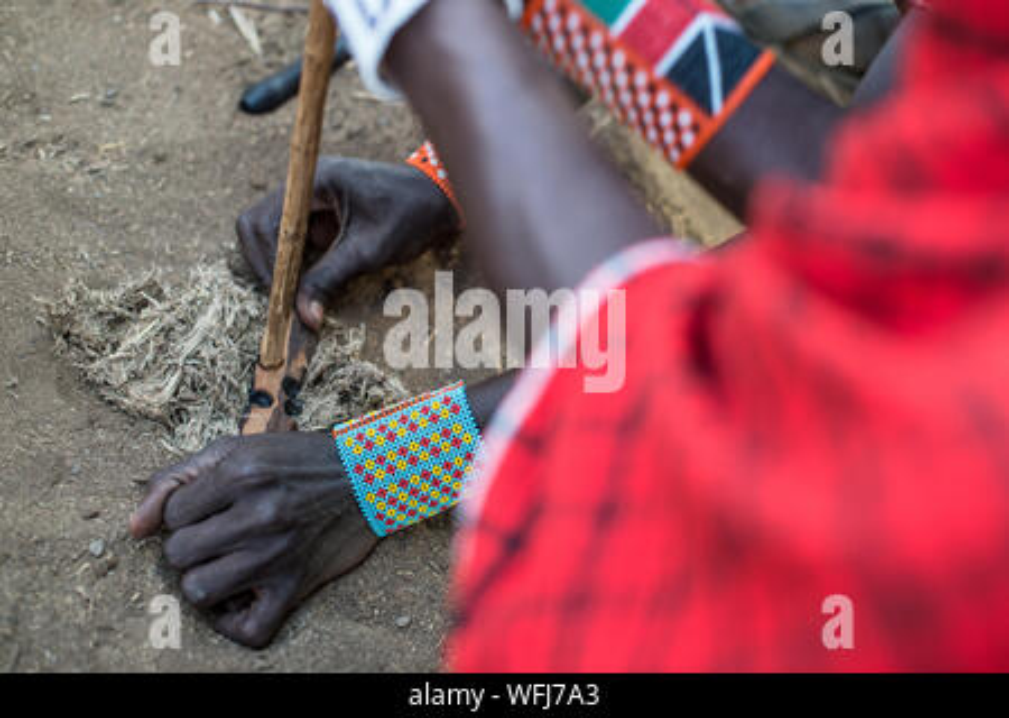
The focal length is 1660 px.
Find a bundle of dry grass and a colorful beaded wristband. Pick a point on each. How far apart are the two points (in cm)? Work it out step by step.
Bundle of dry grass: at (202, 353), depth ≈ 85.0 cm
Colorful beaded wristband: at (409, 458), depth ≈ 78.4 cm
Offset in the image plane ≈ 12.0 cm
Depth offset = 85.0 - 78.4 = 6.6 cm
Distance = √(offset in the image plane² + depth offset²) = √(12.0² + 6.6²) = 13.7 cm
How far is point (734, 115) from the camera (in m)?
0.655
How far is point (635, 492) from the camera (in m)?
0.506
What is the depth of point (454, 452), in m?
0.789
